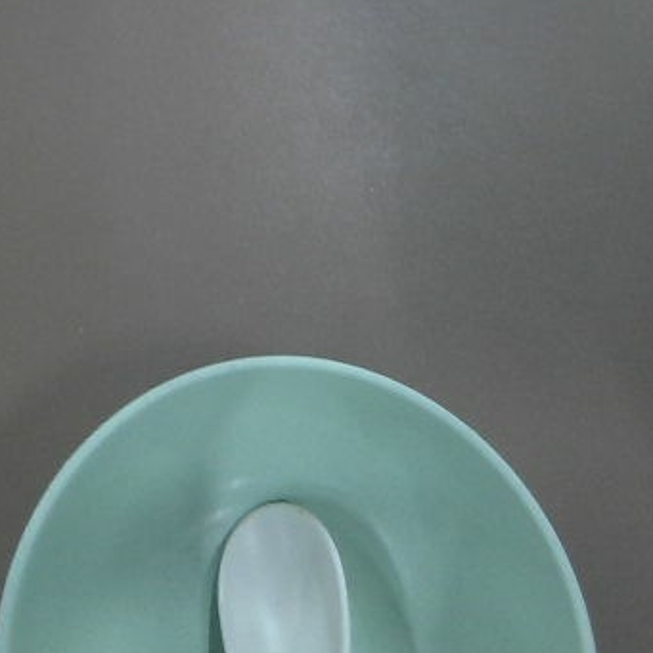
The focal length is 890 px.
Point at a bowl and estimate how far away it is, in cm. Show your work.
Position in the image: (112, 535)
Opposite edges: (29, 521), (548, 521)
Apparent span = 548 - 29 = 519 px
True span ~ 12.3 cm
Distance from the camera = focal length * true span / apparent span = 890 * 12.3 / 519 = 21.1 cm
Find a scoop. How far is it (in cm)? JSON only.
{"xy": [288, 611], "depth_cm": 24.4}
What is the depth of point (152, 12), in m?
0.343
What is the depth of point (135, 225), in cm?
30.3
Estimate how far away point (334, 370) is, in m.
0.224
